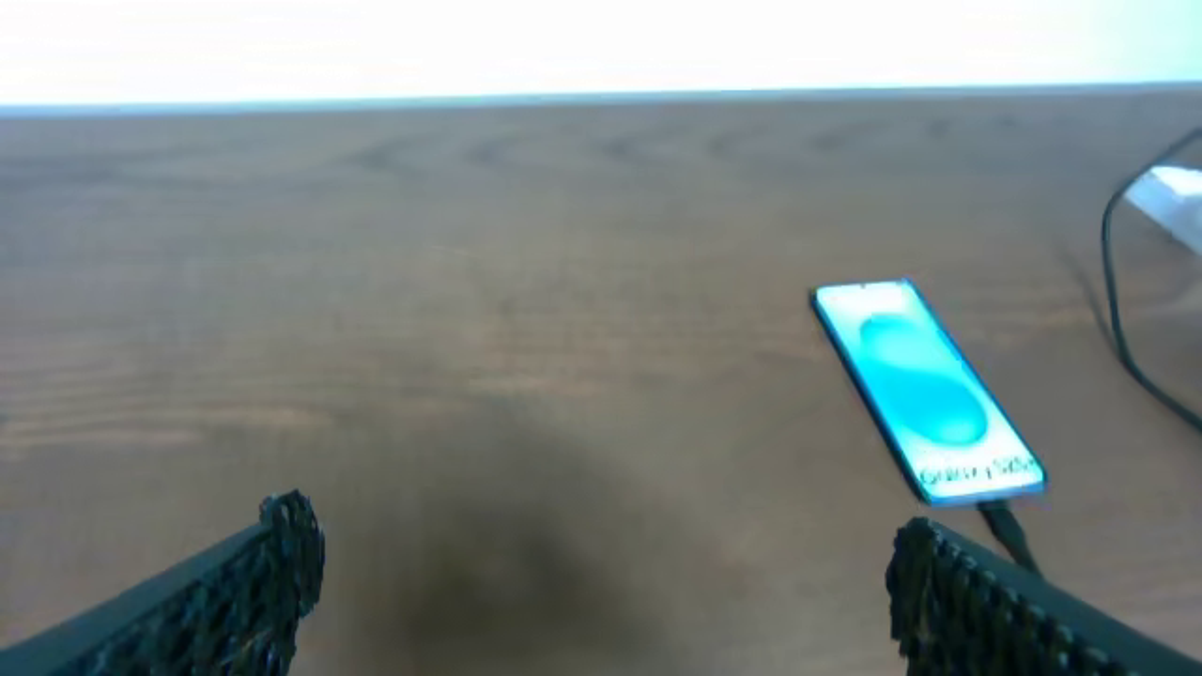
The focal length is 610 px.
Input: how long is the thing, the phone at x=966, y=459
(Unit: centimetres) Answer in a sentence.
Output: I'd put the phone at x=966, y=459 at 15.6 cm.
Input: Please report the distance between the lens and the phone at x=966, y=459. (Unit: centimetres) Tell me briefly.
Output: Roughly 32.5 cm from the viewpoint.
